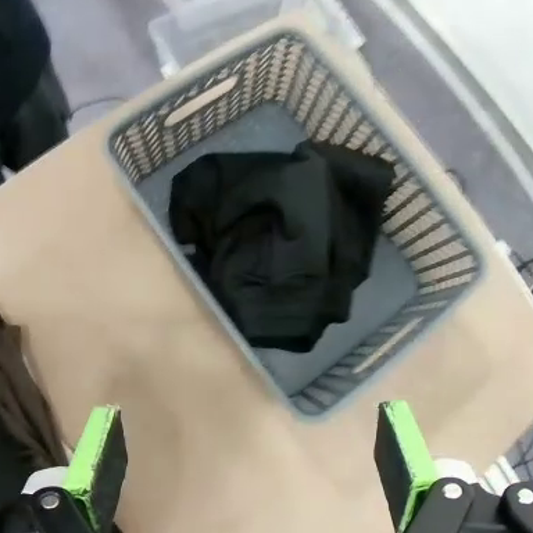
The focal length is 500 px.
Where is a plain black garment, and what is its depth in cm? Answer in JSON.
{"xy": [281, 249], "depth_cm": 36.5}
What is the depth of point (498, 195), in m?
1.572
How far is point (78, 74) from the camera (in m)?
1.514
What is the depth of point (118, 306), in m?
0.504
